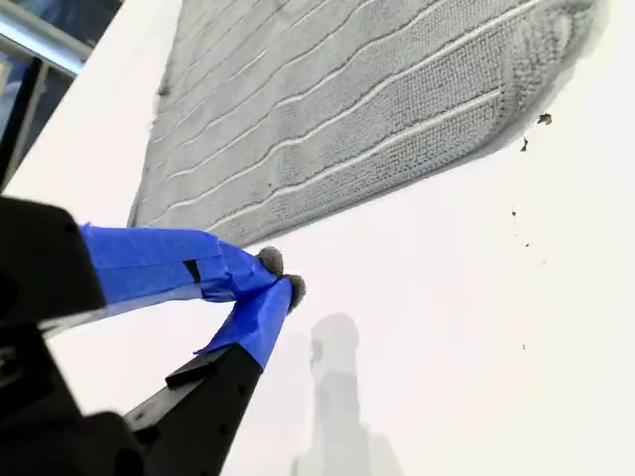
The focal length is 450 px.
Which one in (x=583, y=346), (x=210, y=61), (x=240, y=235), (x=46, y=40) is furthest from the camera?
(x=46, y=40)

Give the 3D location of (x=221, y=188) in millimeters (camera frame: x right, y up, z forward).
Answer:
(-52, 26, 235)

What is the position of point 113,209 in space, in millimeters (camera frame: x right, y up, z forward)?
(-159, 21, 345)

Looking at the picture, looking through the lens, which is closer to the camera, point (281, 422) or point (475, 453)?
point (475, 453)

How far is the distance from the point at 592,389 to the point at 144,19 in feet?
1.798

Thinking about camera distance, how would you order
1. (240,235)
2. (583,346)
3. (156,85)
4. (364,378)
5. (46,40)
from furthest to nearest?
(46,40), (156,85), (240,235), (364,378), (583,346)

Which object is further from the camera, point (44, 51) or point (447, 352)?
point (44, 51)

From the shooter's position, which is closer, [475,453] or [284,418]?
[475,453]

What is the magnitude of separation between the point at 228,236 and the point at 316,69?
87 mm

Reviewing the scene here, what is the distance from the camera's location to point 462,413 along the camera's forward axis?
0.111m

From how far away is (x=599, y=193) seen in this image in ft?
0.342

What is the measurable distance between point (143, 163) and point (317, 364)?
0.248 m

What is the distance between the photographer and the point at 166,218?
27.0 cm

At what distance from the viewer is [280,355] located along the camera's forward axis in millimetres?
163

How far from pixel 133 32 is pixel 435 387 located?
0.533 m

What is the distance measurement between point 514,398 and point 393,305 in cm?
4.2

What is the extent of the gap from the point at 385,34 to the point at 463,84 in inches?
2.02

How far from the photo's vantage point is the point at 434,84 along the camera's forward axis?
0.150 m

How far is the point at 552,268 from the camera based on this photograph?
107mm

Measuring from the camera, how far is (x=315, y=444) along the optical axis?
139 millimetres

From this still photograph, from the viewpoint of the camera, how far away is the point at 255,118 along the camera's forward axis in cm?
23.2

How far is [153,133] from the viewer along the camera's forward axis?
1.115 ft

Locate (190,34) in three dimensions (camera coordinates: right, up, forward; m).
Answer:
(-0.105, 0.163, 0.361)
